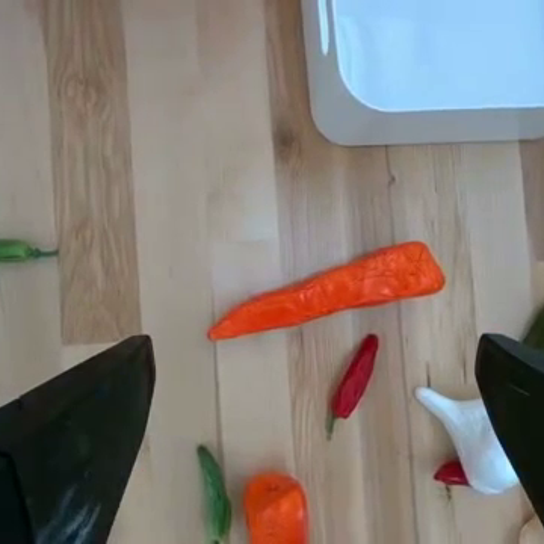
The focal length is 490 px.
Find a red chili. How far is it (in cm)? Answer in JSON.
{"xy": [349, 392], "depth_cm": 30.5}
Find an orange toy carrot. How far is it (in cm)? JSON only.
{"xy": [275, 503], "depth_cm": 27.1}
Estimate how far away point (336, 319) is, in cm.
31.6
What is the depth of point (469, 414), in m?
0.30
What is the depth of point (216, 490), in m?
0.29
